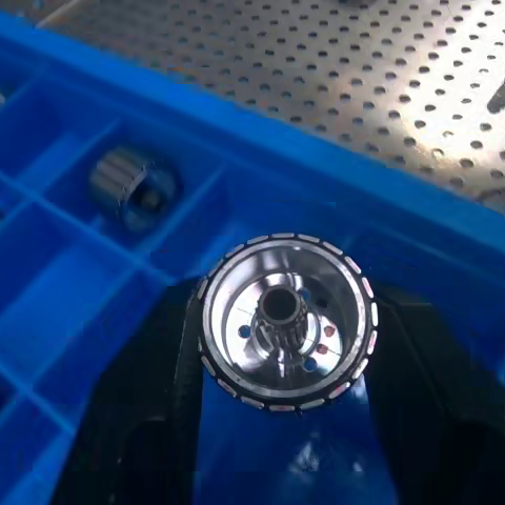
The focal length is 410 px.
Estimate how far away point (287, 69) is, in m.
0.26
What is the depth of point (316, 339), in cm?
8.6
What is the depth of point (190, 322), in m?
0.09
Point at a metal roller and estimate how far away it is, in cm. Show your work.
Location: (135, 186)
Edge pixels: (99, 161), (166, 210)
Size in pixels = √((166 − 99)² + (210 − 161)²) = 83 px
Physical size ≈ 3.5 cm
Distance = focal length × physical size / size in pixels = 410 × 3.5 / 83 = 17.3 cm
